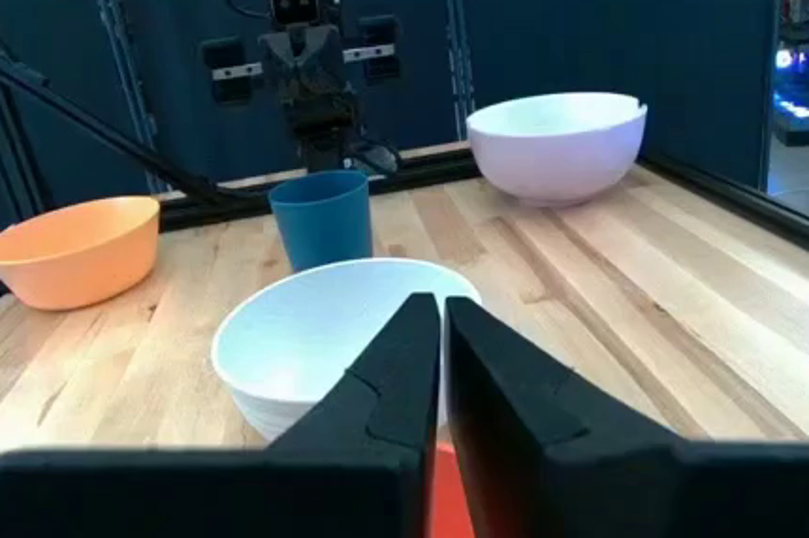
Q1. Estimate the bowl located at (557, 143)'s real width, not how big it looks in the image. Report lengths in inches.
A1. 6 inches

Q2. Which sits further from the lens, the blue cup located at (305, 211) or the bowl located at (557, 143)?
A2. the bowl

